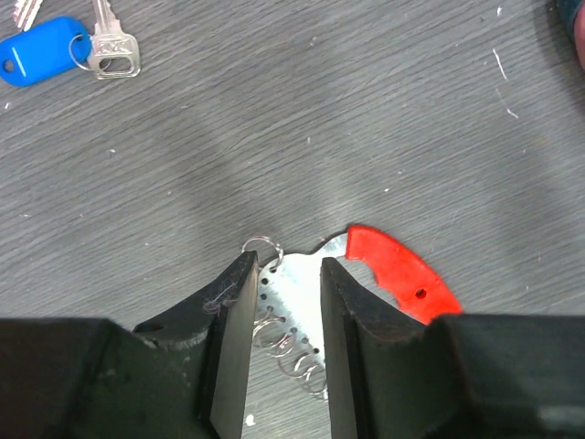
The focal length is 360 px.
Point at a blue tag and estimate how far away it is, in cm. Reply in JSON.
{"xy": [35, 55], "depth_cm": 16.8}
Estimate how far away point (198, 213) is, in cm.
19.7
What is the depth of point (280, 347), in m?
0.22
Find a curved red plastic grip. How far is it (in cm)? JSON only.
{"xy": [423, 296], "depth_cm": 21.3}
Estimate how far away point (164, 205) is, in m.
0.20
